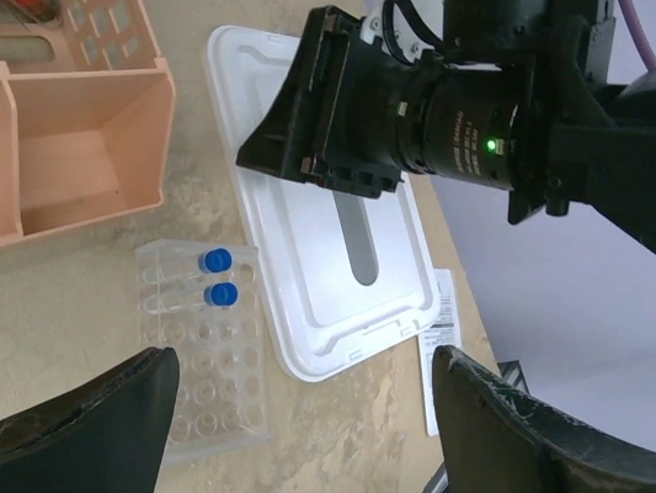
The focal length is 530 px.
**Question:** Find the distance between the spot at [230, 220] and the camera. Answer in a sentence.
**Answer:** The range from the camera to the spot at [230, 220] is 402 millimetres.

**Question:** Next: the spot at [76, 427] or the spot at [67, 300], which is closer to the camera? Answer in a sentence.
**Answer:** When the spot at [76, 427] and the spot at [67, 300] are compared by distance to the camera, the closer is the spot at [76, 427].

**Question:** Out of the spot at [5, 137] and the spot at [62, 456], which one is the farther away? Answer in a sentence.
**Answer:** Ranking the spot at [5, 137] and the spot at [62, 456] by depth, the farther comes out as the spot at [5, 137].

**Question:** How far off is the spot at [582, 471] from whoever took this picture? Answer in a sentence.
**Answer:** Measured from the camera, the spot at [582, 471] is 64 millimetres away.

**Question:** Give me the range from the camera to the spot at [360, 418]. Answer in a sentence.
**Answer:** The spot at [360, 418] sits 462 millimetres from the camera.

